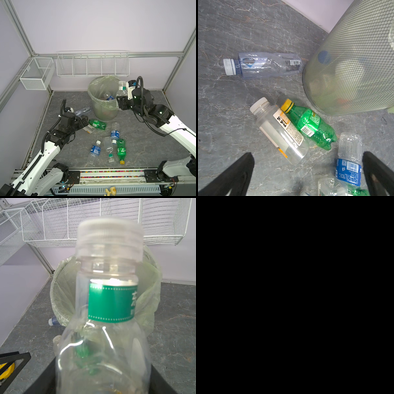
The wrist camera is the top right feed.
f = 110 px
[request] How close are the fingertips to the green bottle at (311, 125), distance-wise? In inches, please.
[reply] 6.6 inches
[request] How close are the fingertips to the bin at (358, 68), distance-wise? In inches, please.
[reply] 6.7 inches
